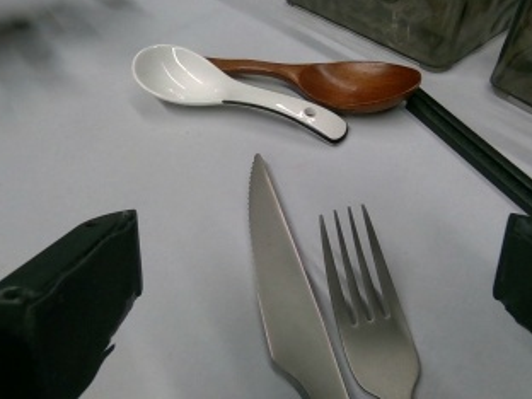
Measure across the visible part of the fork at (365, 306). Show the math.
True span ≈ 2.3 cm
Endpoints: (336, 316), (396, 296)
Span in the image = √((396 − 336)² + (316 − 296)²) = 63 px
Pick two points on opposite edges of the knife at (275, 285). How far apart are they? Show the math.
True span ≈ 1.9 cm
Endpoints: (258, 291), (305, 275)
Span in the image = √((305 − 258)² + (291 − 275)²) = 50 px
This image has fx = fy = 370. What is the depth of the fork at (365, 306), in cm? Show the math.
Distance = focal length × true span / span in the image = 370 × 2.3 / 63 = 13.5 cm
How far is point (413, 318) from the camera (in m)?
0.130
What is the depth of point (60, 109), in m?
0.239
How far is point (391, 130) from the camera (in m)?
0.189
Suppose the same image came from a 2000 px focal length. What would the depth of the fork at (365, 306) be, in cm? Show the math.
Distance = focal length × true span / span in the image = 2000 × 2.3 / 63 = 73.0 cm
